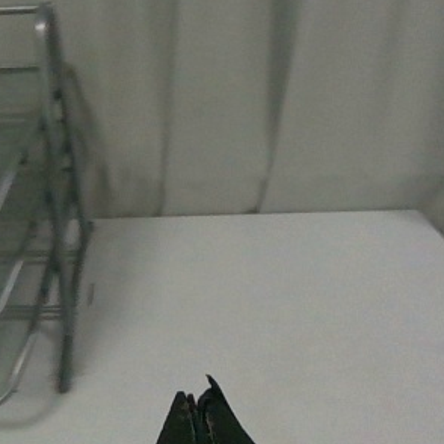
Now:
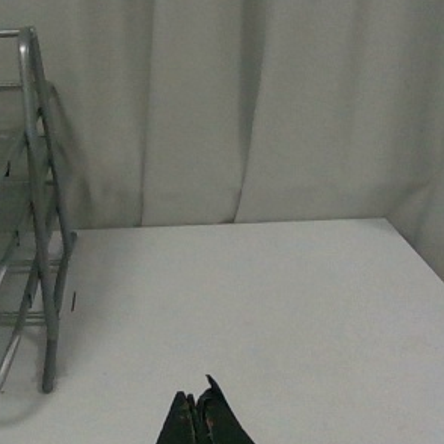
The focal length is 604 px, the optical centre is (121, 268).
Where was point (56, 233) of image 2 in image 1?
[73, 222]
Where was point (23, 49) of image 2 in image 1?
[41, 26]
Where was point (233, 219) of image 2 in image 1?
[258, 209]
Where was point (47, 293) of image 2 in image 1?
[64, 286]
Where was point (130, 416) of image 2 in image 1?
[152, 419]
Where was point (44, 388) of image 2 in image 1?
[60, 388]
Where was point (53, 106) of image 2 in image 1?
[72, 89]
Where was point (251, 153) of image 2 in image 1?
[279, 140]
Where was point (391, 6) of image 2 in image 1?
out of view
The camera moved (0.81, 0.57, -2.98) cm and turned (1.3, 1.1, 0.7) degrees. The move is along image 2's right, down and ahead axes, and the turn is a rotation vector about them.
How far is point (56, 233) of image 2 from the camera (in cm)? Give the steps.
In image 1: (73, 222)
Lens distortion: small
Without the rotation = (73, 222) rotated by (-1.3, -1.1, -0.7) degrees = (61, 236)
Disparity in x = 61 - 56 = 5 px, too small to triangulate
Depth ≈ 69.6 cm
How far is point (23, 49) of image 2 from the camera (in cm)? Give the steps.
In image 1: (41, 26)
Lens distortion: small
Without the rotation = (41, 26) rotated by (-1.3, -1.1, -0.7) degrees = (27, 42)
Disparity in y = 42 - 49 = -7 px, too small to triangulate
Depth ≈ 46.5 cm
